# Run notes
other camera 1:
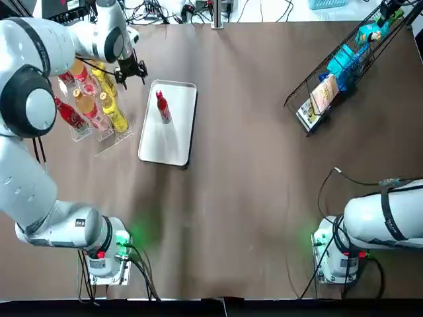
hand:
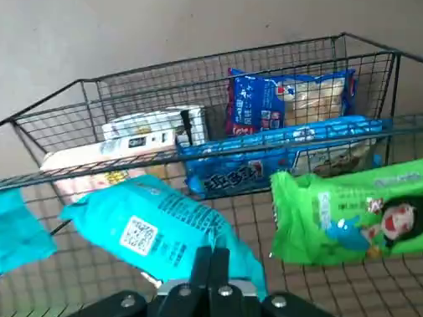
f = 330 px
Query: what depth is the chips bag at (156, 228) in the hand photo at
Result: 16.1 cm
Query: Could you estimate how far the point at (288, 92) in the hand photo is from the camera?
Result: 46.2 cm
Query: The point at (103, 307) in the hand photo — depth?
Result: 10.4 cm
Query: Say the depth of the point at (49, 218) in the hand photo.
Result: 63.0 cm
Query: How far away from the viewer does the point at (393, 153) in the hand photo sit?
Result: 48.3 cm
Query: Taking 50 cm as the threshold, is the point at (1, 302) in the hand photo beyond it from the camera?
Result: yep
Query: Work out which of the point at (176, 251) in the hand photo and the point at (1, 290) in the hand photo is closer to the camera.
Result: the point at (176, 251) in the hand photo
